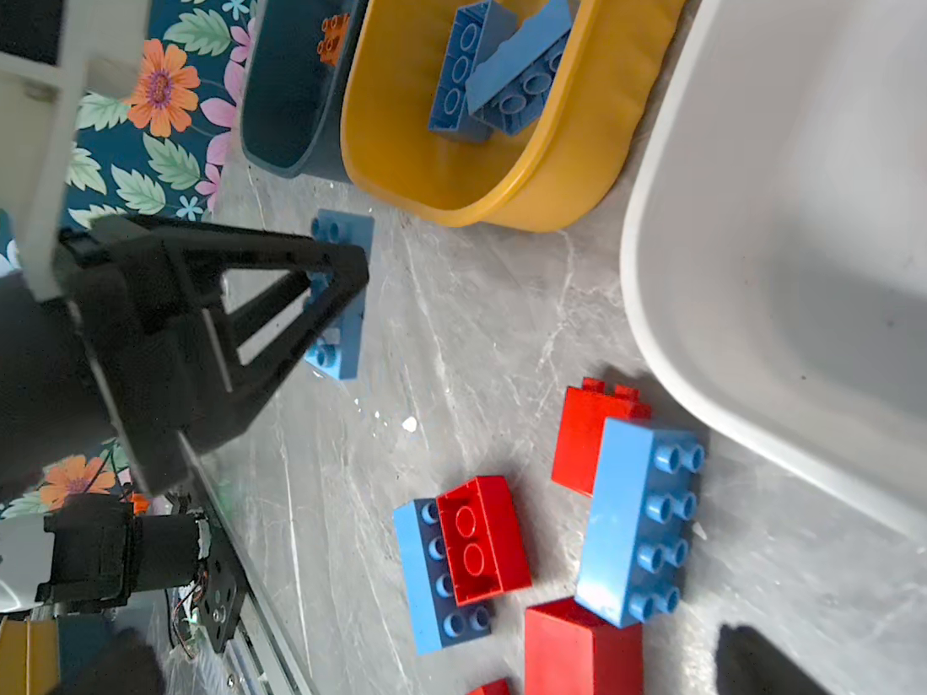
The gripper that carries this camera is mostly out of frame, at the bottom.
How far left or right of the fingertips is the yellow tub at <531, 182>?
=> Right 0.041m.
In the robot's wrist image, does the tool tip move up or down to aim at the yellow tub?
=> Up.
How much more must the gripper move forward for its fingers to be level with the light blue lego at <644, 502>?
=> Approximately 0.087m.
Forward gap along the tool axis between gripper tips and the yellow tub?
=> Approximately 0.155m.
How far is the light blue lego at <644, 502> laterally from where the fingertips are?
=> Right 0.075m.
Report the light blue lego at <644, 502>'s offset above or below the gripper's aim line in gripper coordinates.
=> Down 0.045m.
